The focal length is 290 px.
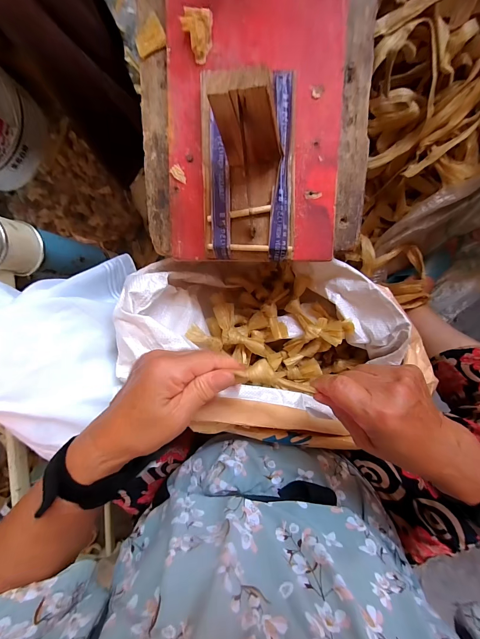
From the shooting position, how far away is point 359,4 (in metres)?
0.30

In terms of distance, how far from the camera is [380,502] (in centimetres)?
34.2

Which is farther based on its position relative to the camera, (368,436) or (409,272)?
(409,272)

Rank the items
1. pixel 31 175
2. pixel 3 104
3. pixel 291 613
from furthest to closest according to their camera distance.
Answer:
pixel 31 175, pixel 3 104, pixel 291 613

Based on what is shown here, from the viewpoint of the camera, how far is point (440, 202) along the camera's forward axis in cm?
51.3

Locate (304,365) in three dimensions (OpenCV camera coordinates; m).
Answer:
(0.092, 0.068, 0.395)

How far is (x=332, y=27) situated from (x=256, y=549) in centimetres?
47.8

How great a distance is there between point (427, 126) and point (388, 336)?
39.6 cm

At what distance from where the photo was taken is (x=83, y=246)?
57.7 centimetres

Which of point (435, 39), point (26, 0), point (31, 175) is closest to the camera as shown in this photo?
point (26, 0)

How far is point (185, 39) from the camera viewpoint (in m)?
0.31

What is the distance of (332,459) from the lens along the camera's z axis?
13.62 inches

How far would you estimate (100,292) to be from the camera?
0.43 m

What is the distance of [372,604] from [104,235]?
81.8 centimetres

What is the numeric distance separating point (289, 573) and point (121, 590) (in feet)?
0.49

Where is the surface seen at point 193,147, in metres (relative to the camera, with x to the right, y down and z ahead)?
(-0.044, -0.166, 0.315)

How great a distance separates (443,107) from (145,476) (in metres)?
0.74

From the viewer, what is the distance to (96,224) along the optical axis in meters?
0.75

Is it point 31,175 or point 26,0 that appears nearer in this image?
point 26,0

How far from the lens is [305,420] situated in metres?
0.32

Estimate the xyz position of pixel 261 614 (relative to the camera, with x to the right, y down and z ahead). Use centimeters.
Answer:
(1.6, 21.5, 18.5)

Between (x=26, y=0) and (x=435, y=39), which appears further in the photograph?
(x=435, y=39)

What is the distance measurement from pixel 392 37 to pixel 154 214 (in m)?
0.47
